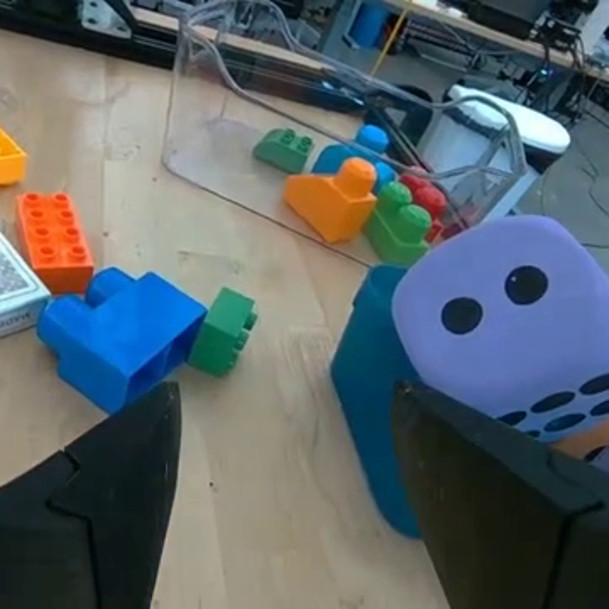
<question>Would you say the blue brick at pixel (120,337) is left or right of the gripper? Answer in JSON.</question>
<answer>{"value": "left"}</answer>
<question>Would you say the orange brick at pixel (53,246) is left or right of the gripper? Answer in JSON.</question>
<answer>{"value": "left"}</answer>
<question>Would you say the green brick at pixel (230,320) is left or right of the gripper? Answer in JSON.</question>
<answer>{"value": "left"}</answer>
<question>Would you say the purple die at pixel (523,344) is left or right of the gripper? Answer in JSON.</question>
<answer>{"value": "right"}</answer>
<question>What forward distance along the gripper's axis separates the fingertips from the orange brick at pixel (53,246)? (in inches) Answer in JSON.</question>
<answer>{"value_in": 7.5}</answer>
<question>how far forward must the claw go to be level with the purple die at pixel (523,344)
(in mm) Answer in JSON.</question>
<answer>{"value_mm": 90}</answer>
